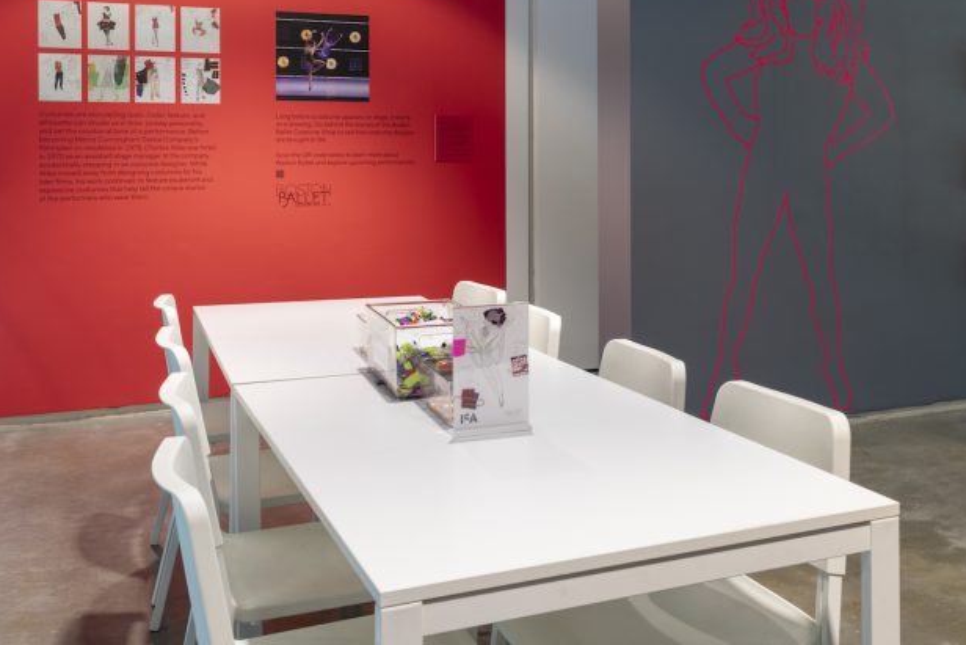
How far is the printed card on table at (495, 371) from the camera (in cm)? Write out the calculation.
Edge pixels: (488, 305), (490, 437)
Real span ≈ 25.0 cm
Span in pixels = √((490 − 488)² + (437 − 305)²) = 132 px
Focal length ≈ 1060 px
Depth = focal length × real span / span in pixels = 1060 × 25.0 / 132 = 200.8 cm
